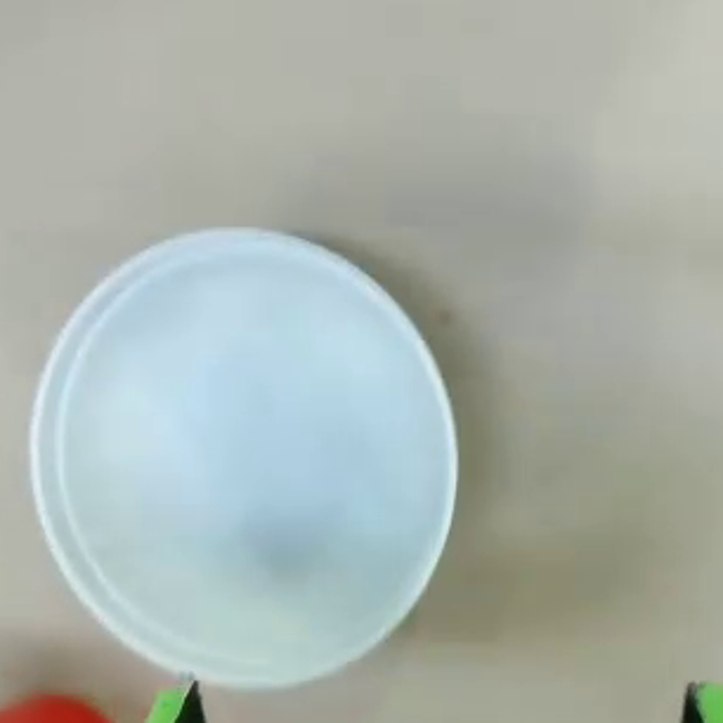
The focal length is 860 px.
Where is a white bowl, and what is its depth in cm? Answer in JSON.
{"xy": [242, 443], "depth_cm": 25.2}
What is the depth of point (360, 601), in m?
0.23
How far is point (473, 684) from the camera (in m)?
0.26
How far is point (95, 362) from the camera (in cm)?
22.1
